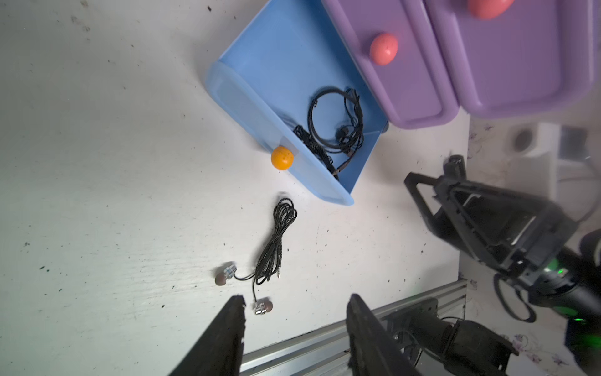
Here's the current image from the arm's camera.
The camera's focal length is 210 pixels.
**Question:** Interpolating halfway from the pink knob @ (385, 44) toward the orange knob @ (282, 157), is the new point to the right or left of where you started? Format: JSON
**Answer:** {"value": "left"}

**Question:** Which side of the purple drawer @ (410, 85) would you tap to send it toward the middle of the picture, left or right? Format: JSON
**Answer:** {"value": "right"}

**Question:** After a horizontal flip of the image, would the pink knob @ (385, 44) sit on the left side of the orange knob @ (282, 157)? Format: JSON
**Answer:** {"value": "yes"}

